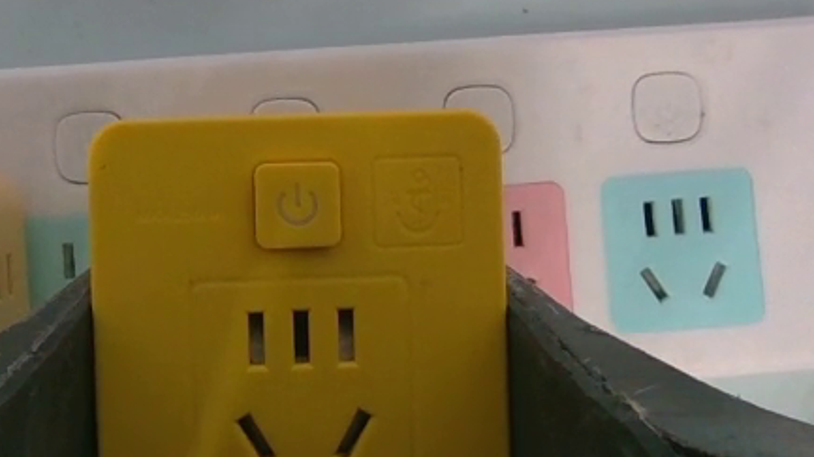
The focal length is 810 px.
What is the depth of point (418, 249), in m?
0.111
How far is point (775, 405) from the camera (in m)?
0.204
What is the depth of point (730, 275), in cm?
17.5
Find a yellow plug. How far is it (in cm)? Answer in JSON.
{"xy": [301, 375], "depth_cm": 11.1}
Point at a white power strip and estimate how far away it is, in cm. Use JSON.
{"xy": [728, 140], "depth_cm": 17.6}
